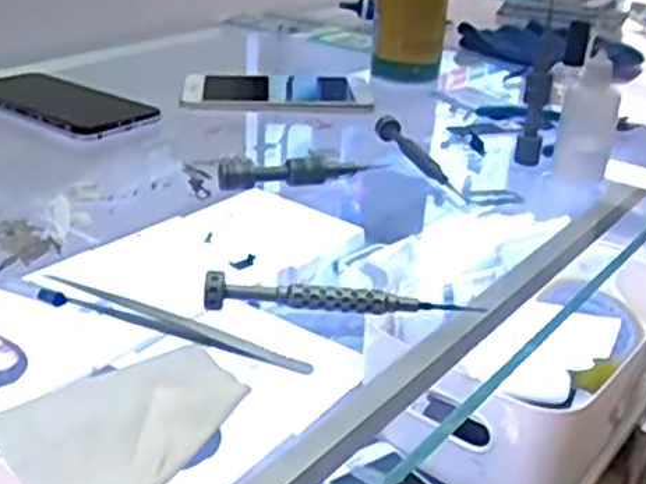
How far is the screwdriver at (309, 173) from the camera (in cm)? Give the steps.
Opposite edges: (217, 170), (382, 166)
Real size across the line of sight ~ 10.4 cm
Size in pixels = sqrt((382 - 217)**2 + (170 - 166)**2) = 165 px
Focal length ~ 830 px
Distance from the camera = focal length * real size / size in pixels = 830 * 10.4 / 165 = 52.3 cm
